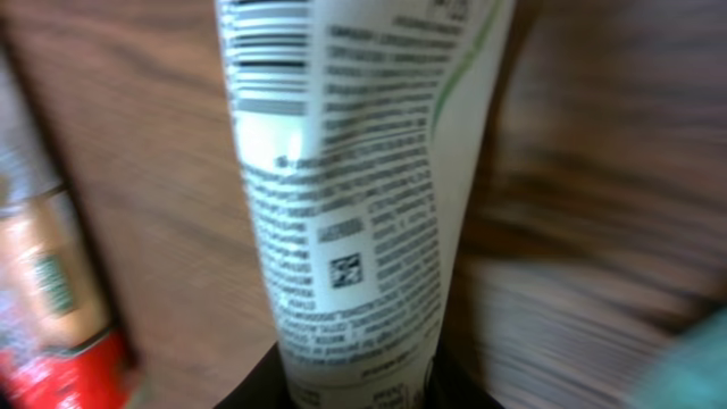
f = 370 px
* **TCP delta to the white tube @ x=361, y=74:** right: 0.1 centimetres, up: 6.5 centimetres, back: 0.9 centimetres
